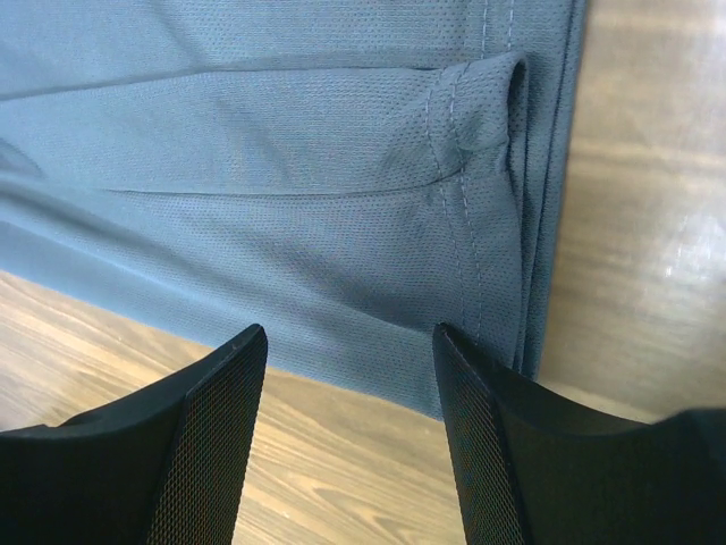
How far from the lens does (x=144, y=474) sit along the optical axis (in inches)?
2.69

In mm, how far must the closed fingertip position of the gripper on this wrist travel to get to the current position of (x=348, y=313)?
16

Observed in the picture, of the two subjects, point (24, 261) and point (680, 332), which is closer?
point (680, 332)

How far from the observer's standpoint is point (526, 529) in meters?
0.070

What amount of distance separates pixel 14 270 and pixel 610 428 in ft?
1.025

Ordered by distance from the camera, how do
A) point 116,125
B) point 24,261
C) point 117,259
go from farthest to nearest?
point 24,261 > point 117,259 > point 116,125

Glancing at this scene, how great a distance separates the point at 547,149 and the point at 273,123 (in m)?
0.080

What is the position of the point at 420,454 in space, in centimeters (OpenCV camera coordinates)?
(2.3, 7.5, 18.6)

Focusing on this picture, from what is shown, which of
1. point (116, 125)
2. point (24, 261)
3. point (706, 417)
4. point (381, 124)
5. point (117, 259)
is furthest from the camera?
point (24, 261)

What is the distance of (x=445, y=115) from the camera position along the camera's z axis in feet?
0.365

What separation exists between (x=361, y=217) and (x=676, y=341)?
0.311ft

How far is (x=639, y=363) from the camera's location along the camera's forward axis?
0.413 ft

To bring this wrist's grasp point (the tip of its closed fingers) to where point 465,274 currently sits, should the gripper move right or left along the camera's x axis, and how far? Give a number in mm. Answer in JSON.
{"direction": "right", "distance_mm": 35}

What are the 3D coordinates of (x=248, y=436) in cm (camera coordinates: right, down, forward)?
(-3.3, 4.6, 12.6)

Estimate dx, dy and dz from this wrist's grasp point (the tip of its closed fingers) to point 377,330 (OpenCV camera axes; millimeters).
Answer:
(10, 1, 13)

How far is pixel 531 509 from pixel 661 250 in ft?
0.258

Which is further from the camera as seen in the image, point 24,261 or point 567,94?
point 24,261

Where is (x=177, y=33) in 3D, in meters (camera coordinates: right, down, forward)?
(-0.061, -0.078, 0.142)

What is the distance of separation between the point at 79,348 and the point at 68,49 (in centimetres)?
19.1

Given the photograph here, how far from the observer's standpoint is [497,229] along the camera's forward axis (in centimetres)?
12.1

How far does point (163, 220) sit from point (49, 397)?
267 mm

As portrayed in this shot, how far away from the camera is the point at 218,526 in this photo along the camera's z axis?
0.331ft

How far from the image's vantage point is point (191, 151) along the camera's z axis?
163mm

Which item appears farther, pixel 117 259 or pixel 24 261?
pixel 24 261

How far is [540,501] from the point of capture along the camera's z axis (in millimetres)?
61

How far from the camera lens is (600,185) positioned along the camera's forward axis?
0.110m

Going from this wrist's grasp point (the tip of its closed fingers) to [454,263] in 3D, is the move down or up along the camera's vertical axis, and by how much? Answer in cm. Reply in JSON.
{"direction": "up", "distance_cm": 2.3}
